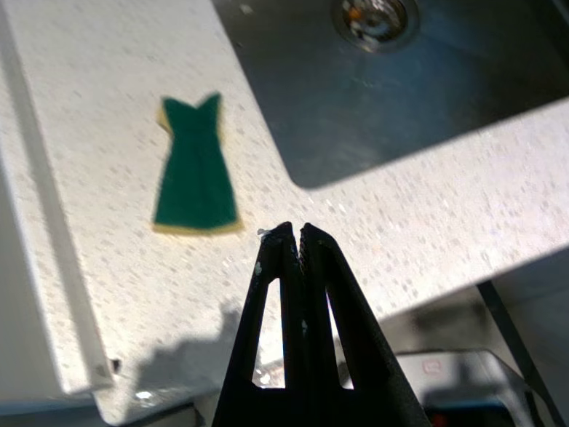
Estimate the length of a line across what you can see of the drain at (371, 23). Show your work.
Actual size ~ 11.0 cm
Edges: (334, 23), (418, 23)
Size in pixels = 418 - 334 = 84 px
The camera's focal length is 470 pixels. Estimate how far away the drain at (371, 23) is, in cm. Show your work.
Depth = focal length * actual size / size in pixels = 470 * 11.0 / 84 = 61.5 cm
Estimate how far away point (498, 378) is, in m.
0.894
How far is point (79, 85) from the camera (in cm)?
35.2
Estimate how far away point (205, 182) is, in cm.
32.8
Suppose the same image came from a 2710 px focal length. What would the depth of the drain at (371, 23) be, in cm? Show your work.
Depth = focal length * actual size / size in pixels = 2710 * 11.0 / 84 = 354.9 cm
